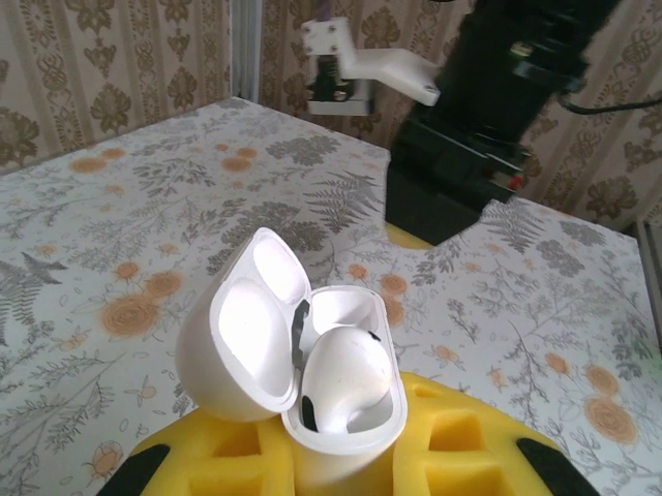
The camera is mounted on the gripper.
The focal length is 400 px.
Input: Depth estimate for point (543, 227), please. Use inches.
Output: 21.6 in
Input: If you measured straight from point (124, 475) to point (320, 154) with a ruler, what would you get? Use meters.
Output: 0.594 m
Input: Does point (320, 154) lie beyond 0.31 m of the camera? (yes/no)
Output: yes
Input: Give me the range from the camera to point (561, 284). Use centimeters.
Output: 45.3 cm
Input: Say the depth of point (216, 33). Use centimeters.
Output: 71.0 cm
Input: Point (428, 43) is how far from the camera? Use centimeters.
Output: 62.2 cm
